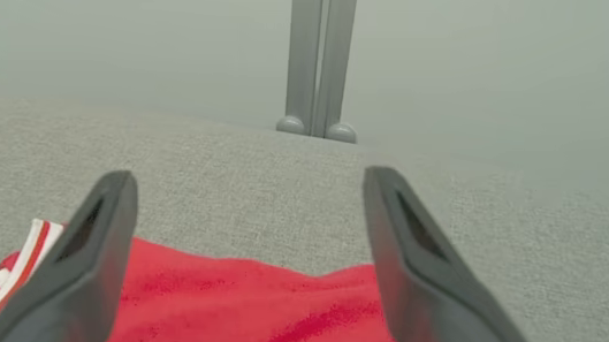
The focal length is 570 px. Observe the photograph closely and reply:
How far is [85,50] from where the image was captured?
31.33 inches

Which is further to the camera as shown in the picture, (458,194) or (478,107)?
(478,107)

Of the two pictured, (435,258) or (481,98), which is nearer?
(435,258)

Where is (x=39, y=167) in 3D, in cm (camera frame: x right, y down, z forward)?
(-18.3, -0.2, 37.2)

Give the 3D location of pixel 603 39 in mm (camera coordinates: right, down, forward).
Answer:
(326, -145, 664)

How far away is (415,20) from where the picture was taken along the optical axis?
692mm

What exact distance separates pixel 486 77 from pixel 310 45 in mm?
215

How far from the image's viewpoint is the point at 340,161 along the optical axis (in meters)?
0.438

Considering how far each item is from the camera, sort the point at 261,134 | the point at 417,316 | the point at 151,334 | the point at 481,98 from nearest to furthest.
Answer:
the point at 417,316
the point at 151,334
the point at 261,134
the point at 481,98

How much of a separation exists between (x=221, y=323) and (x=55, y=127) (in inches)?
11.42

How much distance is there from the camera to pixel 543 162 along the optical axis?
748 millimetres

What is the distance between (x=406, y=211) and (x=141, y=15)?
73.1cm

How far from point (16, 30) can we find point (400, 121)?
577 mm

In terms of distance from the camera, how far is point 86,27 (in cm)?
77.6

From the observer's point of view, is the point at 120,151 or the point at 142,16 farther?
the point at 142,16

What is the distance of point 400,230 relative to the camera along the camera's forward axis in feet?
0.303

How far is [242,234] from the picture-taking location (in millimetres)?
332

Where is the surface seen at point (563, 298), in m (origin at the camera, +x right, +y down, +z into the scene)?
(0.133, 0.066, 0.319)

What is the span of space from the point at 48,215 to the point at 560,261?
0.299 metres

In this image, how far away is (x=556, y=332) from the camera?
0.974ft

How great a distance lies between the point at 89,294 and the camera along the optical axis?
3.08 inches

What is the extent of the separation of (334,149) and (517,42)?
33.4cm

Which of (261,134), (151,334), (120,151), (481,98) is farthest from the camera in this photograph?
(481,98)
